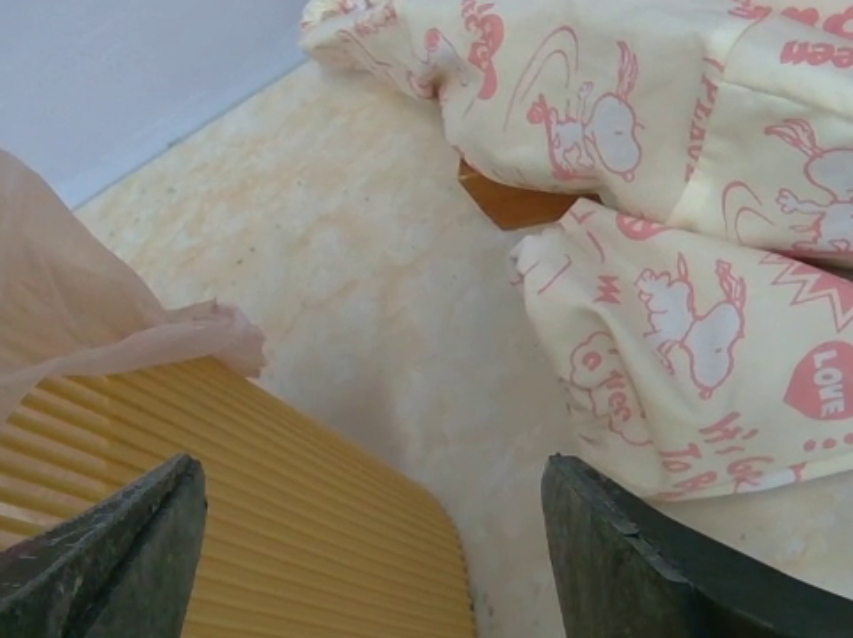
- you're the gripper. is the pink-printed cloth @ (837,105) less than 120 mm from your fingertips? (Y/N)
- N
